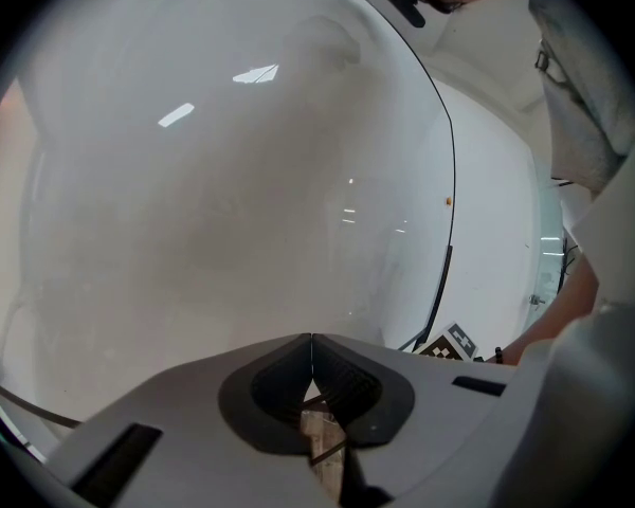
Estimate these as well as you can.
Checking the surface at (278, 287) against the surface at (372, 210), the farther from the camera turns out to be the surface at (372, 210).
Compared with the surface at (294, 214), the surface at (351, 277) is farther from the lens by 5.6 cm.
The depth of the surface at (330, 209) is 14.6 cm.
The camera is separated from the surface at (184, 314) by 8.8 cm.
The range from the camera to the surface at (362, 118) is 15.0 cm.
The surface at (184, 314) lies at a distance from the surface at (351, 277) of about 16.2 cm.
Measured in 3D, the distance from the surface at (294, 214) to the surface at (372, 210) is 10.3 cm.
